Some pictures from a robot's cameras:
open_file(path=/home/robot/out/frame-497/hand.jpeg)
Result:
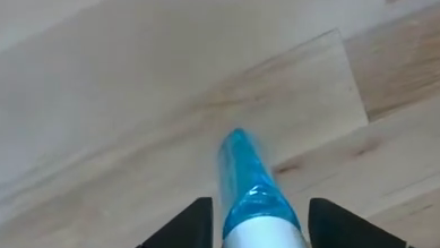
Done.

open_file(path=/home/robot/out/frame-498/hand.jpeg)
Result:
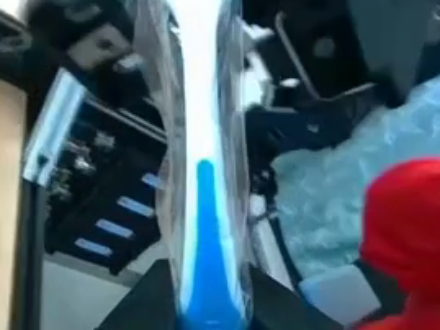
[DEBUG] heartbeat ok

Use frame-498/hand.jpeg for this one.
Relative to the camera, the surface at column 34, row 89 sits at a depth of 18 inches.
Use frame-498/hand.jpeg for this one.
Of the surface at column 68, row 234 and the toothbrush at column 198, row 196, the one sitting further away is the surface at column 68, row 234.
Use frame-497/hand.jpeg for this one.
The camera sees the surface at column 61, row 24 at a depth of 6 inches.
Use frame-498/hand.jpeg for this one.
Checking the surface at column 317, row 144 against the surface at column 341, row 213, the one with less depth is the surface at column 317, row 144.
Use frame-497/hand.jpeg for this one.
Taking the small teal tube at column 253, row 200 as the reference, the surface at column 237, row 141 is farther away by 2 inches.
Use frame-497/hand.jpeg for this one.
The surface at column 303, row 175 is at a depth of 6 inches.
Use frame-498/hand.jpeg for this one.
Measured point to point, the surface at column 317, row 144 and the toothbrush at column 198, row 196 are 19 inches apart.
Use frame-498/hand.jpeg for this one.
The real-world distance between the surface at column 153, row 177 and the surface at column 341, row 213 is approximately 77 inches.
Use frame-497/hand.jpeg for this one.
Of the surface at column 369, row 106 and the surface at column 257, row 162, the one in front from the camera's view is the surface at column 257, row 162.
